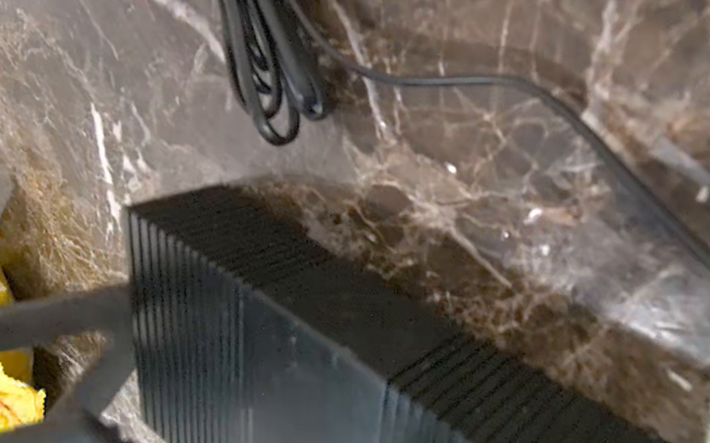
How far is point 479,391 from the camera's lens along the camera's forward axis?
10.1cm

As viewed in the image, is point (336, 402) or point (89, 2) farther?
point (89, 2)

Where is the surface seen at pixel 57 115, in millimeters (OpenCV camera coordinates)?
(-108, -37, 250)

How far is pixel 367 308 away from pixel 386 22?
5.6cm

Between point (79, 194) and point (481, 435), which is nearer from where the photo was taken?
point (481, 435)

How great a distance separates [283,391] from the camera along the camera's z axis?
12.5 cm

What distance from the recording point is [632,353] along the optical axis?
0.09 m

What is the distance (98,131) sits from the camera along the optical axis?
0.23m

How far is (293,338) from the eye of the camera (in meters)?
0.12

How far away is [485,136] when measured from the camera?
10.7cm

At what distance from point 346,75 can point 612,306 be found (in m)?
0.07

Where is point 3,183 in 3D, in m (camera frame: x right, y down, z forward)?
(-0.158, -0.016, 0.314)

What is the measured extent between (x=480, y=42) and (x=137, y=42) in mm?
126

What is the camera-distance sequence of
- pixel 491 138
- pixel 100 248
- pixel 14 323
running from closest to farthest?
pixel 491 138, pixel 14 323, pixel 100 248

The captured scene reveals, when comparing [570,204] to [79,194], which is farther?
[79,194]

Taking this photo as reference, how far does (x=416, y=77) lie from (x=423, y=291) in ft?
0.14

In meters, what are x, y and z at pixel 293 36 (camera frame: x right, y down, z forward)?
(-0.012, -0.037, 0.132)

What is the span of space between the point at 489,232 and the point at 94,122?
0.551 ft

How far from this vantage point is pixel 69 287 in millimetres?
287

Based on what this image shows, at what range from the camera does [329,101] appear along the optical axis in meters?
0.14

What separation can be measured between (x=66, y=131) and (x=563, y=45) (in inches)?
8.23

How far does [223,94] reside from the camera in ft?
0.55

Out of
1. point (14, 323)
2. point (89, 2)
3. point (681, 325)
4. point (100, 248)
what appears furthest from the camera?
point (100, 248)
